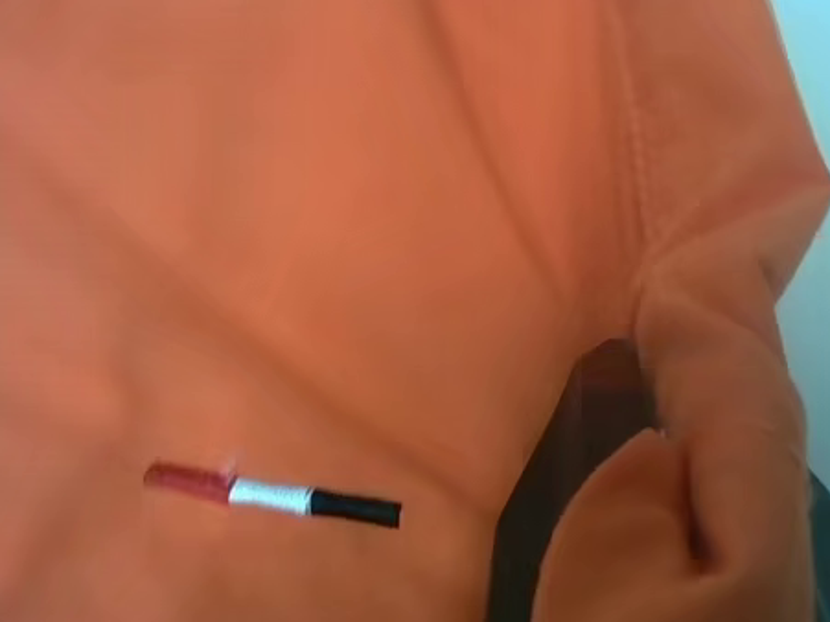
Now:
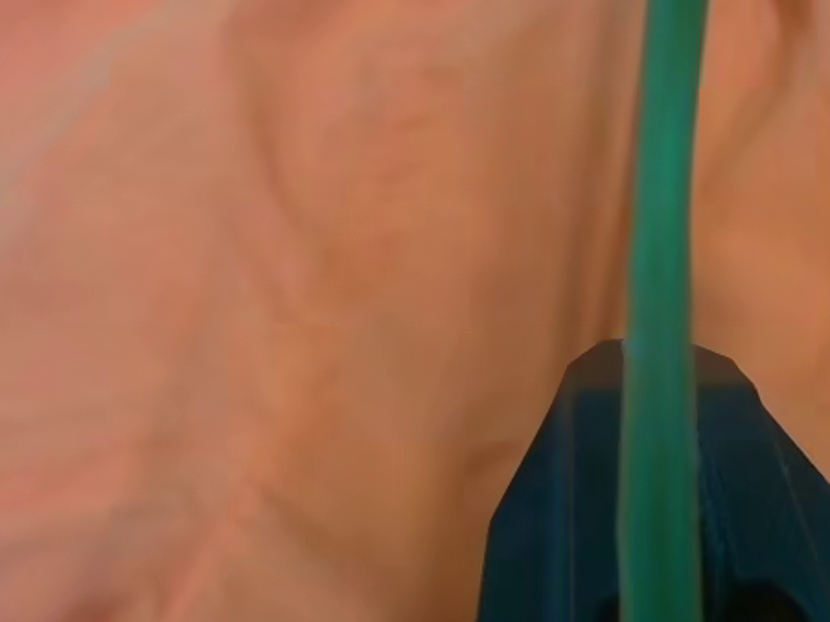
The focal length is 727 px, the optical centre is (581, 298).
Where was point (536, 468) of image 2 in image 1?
on the gripper
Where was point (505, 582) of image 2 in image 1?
on the gripper
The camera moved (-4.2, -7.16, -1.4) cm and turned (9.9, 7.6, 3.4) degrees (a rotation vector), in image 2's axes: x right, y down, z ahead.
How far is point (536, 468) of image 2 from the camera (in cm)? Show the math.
Same point in image 1: it moves with the camera, so can't triangulate
Depth ≈ 6.9 cm
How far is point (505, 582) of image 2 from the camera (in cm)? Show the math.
Same point in image 1: it moves with the camera, so can't triangulate
Depth ≈ 6.1 cm
